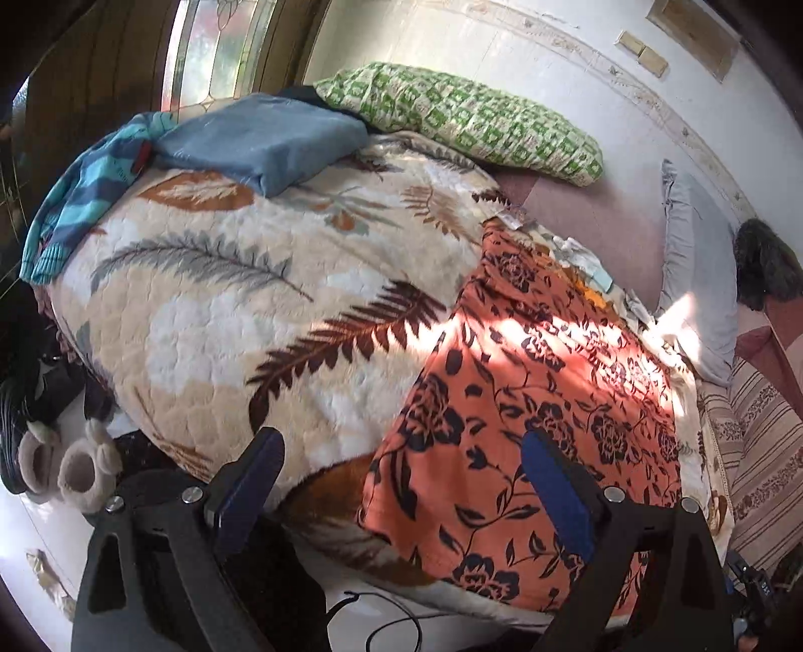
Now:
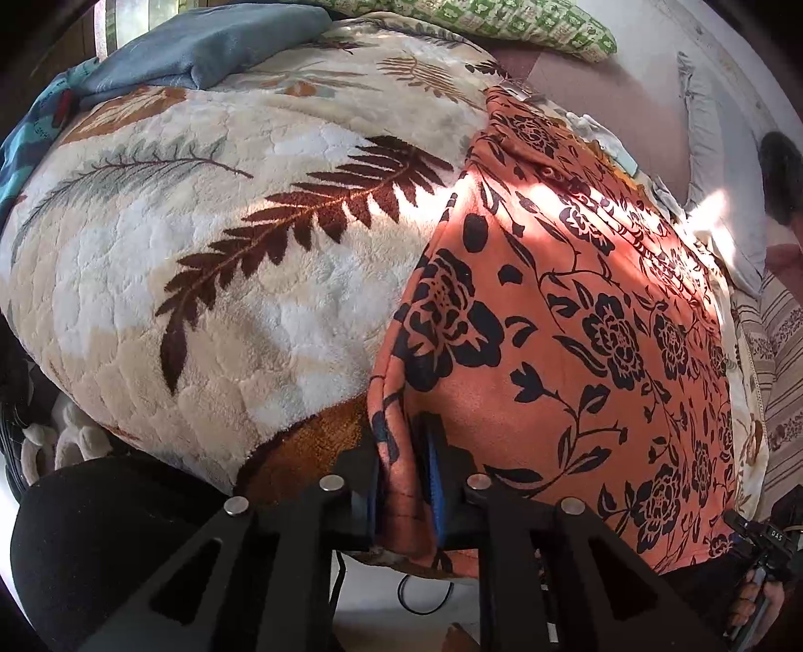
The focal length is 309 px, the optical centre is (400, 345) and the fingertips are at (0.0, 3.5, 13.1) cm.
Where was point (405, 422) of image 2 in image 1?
[392, 468]
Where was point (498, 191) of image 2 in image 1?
[475, 329]
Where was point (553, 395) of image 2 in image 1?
[494, 467]
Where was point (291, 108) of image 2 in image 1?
[338, 244]
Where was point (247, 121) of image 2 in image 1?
[306, 248]
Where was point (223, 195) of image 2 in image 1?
[293, 311]
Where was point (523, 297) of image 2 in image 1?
[480, 405]
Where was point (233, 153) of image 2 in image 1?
[297, 276]
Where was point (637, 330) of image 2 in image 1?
[574, 428]
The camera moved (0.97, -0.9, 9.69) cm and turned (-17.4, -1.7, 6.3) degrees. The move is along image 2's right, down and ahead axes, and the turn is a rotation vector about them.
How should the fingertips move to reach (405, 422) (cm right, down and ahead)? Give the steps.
In image 1: (392, 468)
Lens distortion: too large to triangulate
Depth ~ 10.9 cm
Right of the camera = (x - centre x) * depth / focal length = (405 - 400) * 10.9 / 309 = 0.2 cm
Down from the camera = (y - centre y) * depth / focal length = (422 - 345) * 10.9 / 309 = 2.7 cm
From the fingertips = (right, down, depth) - fingertips = (0.2, 2.7, 10.9) - (0.0, 3.5, 13.1) = (0.2, -0.8, -2.2) cm
Between the fingers? maybe
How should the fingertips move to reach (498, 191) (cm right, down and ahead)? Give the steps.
In image 1: (475, 329)
Lens distortion: too large to triangulate
Depth ~ 18.8 cm
Right of the camera ~ 6.8 cm
Down from the camera ~ -10.8 cm
From the fingertips = (right, down, depth) - fingertips = (6.8, -10.8, 18.8) - (0.0, 3.5, 13.1) = (6.8, -14.3, 5.7) cm
Between the fingers? no
